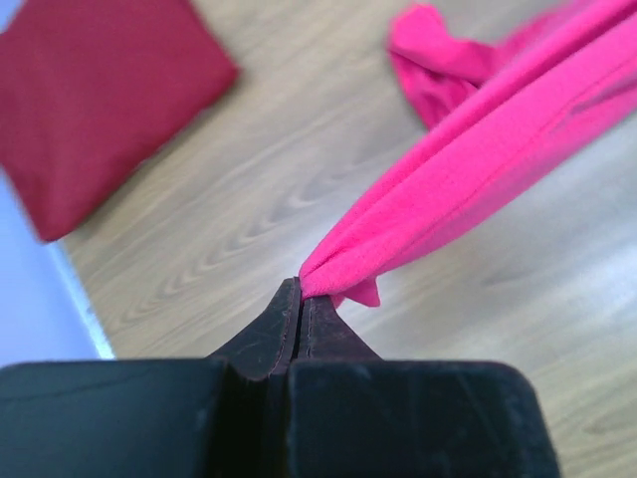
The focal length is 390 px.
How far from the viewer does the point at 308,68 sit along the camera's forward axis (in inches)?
13.89

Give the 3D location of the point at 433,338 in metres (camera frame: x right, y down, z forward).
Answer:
(0.094, 0.078, 0.326)

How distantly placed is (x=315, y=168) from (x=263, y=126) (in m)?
0.07

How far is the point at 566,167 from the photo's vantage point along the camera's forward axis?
0.992ft

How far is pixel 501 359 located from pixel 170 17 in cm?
41.6

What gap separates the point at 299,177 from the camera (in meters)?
0.35

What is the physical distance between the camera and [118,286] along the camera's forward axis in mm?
401

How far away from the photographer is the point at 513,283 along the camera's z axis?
31.2 centimetres

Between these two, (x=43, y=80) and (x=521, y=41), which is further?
(x=43, y=80)

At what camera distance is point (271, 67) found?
0.36 metres

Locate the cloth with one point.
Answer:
[478, 159]

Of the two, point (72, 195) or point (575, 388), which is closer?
point (575, 388)

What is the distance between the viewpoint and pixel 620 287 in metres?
0.29

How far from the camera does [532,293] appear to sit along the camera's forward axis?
308 mm

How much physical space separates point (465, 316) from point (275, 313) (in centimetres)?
25.5

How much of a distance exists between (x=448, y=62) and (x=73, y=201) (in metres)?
0.36

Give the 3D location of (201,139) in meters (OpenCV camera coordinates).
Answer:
(-0.117, -0.102, 0.378)

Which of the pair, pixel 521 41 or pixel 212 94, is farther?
pixel 212 94
